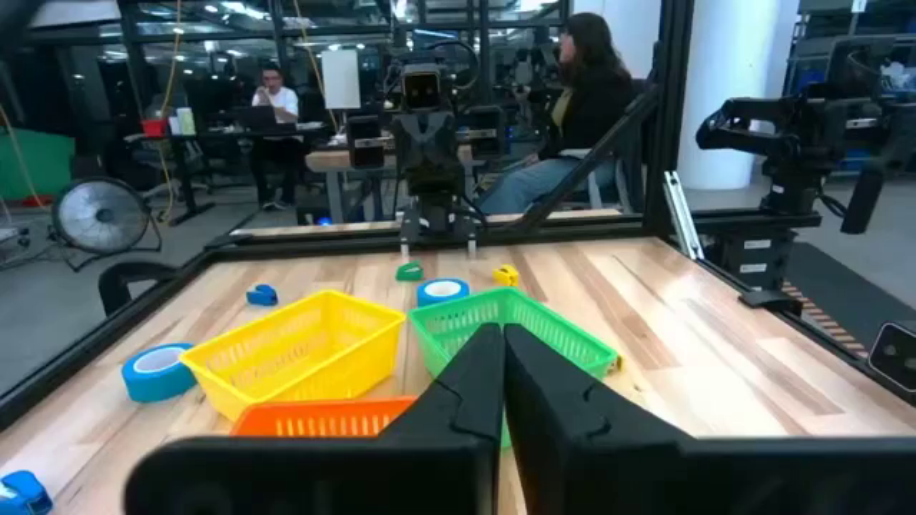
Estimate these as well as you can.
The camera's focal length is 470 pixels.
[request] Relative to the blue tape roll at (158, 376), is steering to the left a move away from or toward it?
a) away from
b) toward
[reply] b) toward
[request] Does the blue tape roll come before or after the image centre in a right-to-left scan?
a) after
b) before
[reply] a) after
